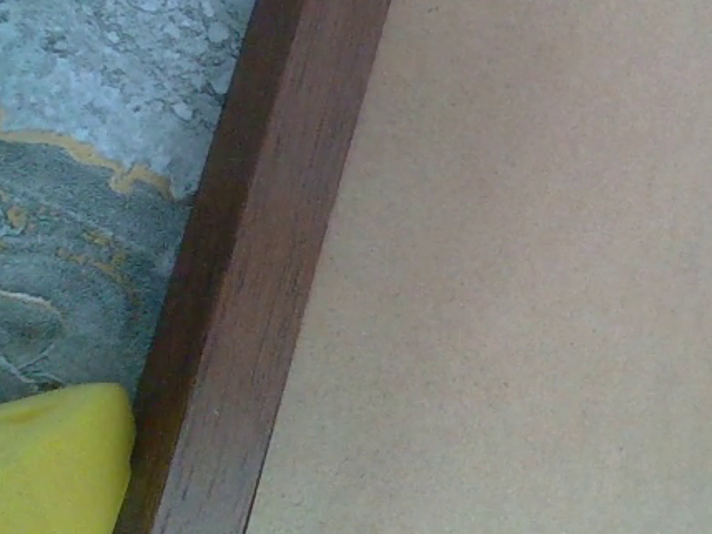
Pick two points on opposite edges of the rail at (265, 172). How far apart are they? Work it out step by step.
Actual span ≈ 2.1 cm
Edge pixels: (208, 157), (336, 192)
Span in the image = √((336 − 208)² + (192 − 157)²) = 133 px
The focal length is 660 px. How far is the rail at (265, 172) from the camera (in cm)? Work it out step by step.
Depth = focal length × actual span / span in the image = 660 × 2.1 / 133 = 10.4 cm
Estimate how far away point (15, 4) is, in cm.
8.2
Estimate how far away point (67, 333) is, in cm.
9.0
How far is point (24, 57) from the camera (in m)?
0.08
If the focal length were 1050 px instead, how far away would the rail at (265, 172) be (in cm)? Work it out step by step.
Depth = focal length × actual span / span in the image = 1050 × 2.1 / 133 = 16.6 cm
